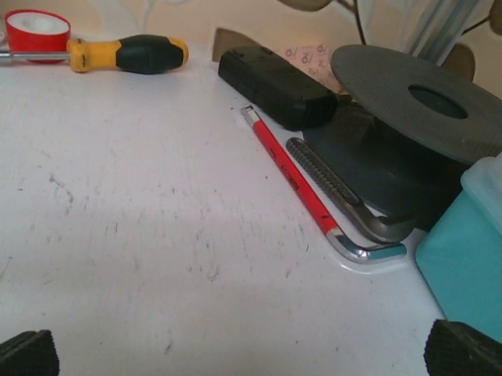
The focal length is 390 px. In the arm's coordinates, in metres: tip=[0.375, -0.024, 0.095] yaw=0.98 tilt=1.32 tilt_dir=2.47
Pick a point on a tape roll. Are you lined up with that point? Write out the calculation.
Tape roll: pixel (34, 31)
Going straight down, the gripper lands: below the picture
Gap right in the picture ≈ -0.160 m
Gap up in the picture ≈ 0.290 m
Picture right, in the arm's axes = (cos(yaw), sin(yaw)) = (cos(0.98), sin(0.98)) = (0.557, 0.830)
Picture up, in the arm's axes = (-sin(yaw), cos(yaw)) = (-0.830, 0.557)
Move = gap right * picture right + gap up * picture up = -0.160 * (0.557, 0.830) + 0.290 * (-0.830, 0.557) = (-0.330, 0.029) m
Target = tip + move = (0.375, -0.024) + (-0.330, 0.029) = (0.045, 0.005) m
Length of the move = sqrt((-0.330)^2 + 0.029^2) = 0.331 m
Lined up (within 0.02 m)? 0.331 >= 0.02, so no
